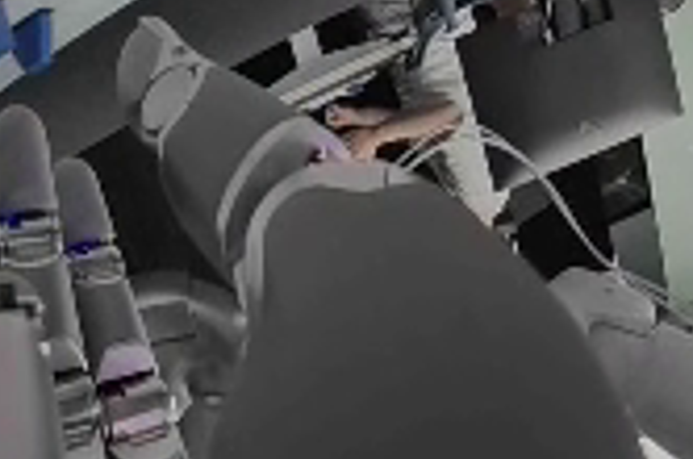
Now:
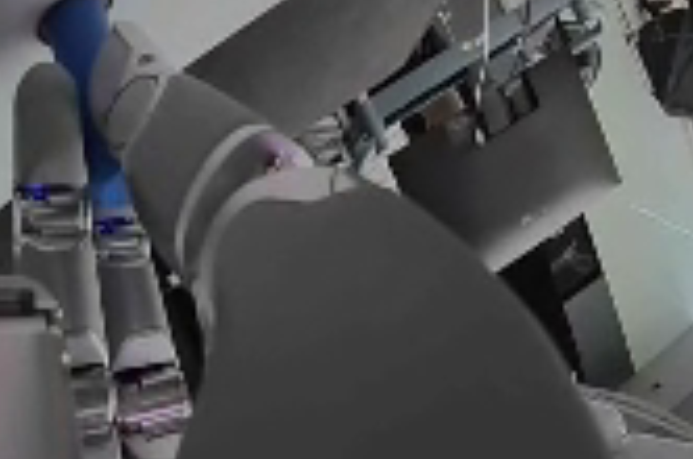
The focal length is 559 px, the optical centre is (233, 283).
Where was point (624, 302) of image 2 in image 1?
[668, 239]
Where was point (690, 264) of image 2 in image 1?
out of view
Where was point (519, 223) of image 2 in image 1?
[576, 129]
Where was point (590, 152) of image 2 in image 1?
[656, 76]
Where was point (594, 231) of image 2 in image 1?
[650, 160]
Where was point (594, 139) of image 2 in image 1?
[662, 64]
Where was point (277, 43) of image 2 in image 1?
out of view
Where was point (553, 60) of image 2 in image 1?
out of view
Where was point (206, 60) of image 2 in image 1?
out of view
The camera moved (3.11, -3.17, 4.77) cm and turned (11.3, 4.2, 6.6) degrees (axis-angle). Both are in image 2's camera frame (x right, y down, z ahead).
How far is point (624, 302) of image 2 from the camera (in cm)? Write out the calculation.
In image 1: (668, 239)
Lens distortion: too large to triangulate
Depth by eye ~ 240.8 cm
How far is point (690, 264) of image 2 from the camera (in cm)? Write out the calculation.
In image 1: out of view, so can't triangulate
Depth by eye ~ 234.0 cm
